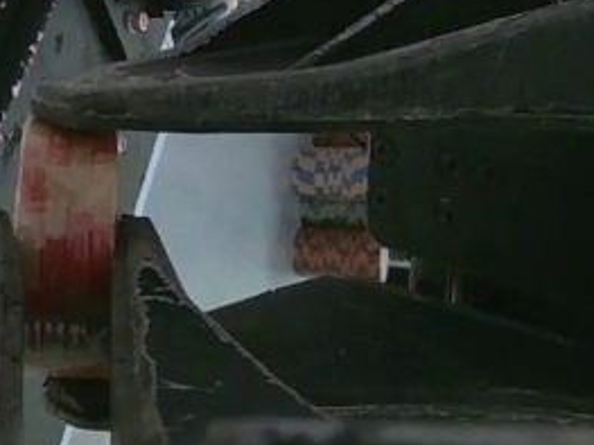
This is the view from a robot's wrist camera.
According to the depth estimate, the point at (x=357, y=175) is 76.2 cm from the camera.
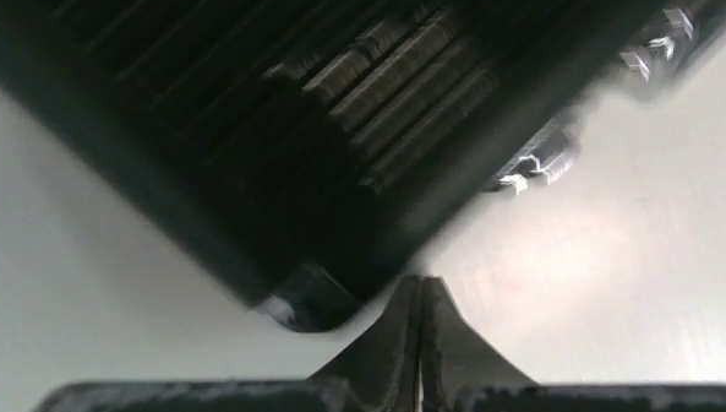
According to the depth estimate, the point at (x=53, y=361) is 14.2 cm from the camera.
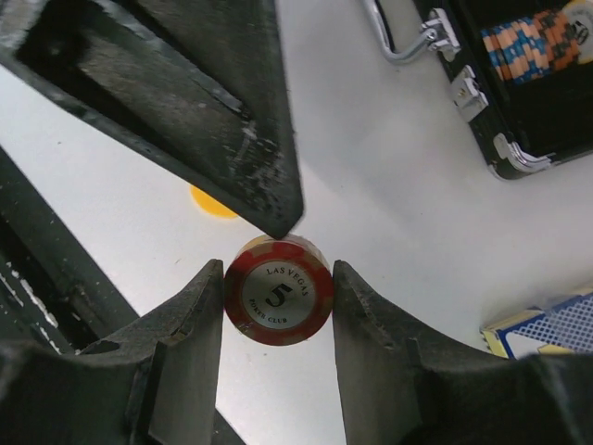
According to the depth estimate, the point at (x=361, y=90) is 28.1 cm from the camera.
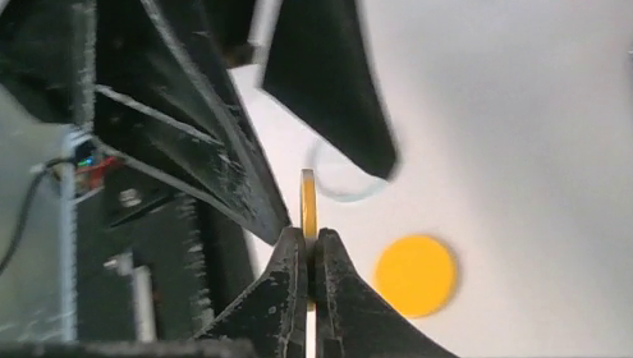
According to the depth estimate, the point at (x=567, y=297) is 29.0 cm from the camera.
